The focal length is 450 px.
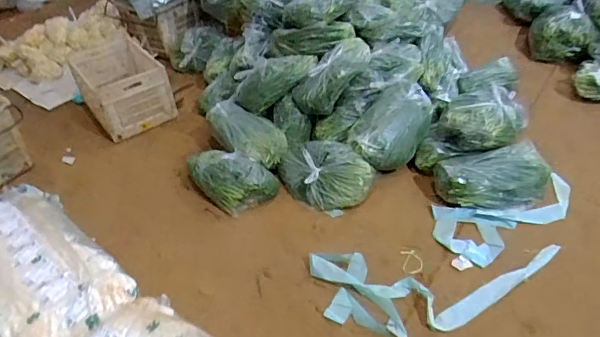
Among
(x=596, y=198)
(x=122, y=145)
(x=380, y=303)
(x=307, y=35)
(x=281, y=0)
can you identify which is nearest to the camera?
(x=380, y=303)

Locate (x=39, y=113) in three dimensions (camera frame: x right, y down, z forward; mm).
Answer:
(-1490, -316, 2558)

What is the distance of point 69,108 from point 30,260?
1.812m

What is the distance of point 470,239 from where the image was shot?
1.664 metres

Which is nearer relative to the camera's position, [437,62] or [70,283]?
[70,283]

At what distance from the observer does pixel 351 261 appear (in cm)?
153.5

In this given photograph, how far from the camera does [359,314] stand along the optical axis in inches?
56.90

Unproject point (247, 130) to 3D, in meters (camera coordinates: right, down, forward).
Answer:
(-0.237, -0.172, 2.025)

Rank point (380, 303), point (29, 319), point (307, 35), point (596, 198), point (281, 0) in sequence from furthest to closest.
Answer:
point (281, 0) > point (307, 35) > point (596, 198) > point (380, 303) > point (29, 319)

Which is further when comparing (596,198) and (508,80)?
(508,80)

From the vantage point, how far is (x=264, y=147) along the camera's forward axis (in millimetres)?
1960

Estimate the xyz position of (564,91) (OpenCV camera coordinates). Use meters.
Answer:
(1.367, -0.398, 2.340)

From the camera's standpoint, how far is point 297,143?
6.729 feet

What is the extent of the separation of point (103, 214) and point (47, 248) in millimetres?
876

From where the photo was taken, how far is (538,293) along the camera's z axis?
4.865ft

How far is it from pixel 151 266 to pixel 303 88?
1.015 meters

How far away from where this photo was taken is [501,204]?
1734 millimetres

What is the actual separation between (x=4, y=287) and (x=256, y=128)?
1214mm

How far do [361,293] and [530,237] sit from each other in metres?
0.681

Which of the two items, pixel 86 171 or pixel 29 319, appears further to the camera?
pixel 86 171

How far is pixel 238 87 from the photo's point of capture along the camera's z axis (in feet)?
7.036

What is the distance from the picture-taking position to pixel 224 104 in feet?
7.098

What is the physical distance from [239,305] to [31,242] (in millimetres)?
728
